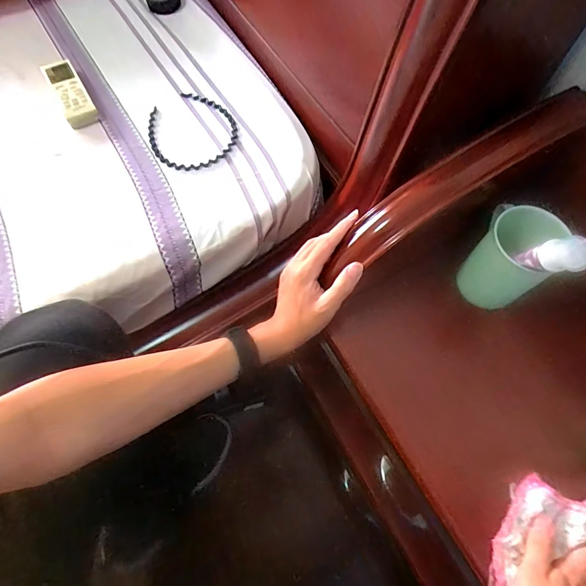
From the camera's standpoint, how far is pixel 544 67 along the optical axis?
1.215ft

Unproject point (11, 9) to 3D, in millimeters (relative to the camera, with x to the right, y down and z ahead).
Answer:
(-490, -494, 652)

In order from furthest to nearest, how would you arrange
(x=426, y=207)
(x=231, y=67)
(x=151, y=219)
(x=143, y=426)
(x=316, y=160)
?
(x=231, y=67), (x=316, y=160), (x=151, y=219), (x=426, y=207), (x=143, y=426)

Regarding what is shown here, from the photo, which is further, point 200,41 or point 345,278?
point 200,41

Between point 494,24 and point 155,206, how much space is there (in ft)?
1.295

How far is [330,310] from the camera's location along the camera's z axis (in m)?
0.407

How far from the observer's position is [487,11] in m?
0.290

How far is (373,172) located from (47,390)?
39.5cm

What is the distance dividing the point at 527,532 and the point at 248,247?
432mm

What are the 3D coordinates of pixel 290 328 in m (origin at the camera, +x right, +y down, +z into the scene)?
(-0.003, 0.040, 0.419)

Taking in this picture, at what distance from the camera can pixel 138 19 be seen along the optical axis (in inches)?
23.08

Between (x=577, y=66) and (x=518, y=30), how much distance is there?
0.144 metres

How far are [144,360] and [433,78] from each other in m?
0.366

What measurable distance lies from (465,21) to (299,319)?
30.1 cm

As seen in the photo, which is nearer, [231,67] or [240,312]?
[240,312]

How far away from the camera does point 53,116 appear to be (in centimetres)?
54.3

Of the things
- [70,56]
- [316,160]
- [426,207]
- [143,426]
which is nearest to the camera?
[143,426]

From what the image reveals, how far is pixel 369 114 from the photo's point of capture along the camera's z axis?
414 mm

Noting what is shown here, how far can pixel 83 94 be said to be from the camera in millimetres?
537

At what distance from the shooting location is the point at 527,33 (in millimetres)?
324

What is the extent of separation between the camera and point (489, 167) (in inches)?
15.03

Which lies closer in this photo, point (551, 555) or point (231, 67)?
point (551, 555)

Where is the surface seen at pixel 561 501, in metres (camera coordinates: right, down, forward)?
(0.267, 0.207, 0.372)
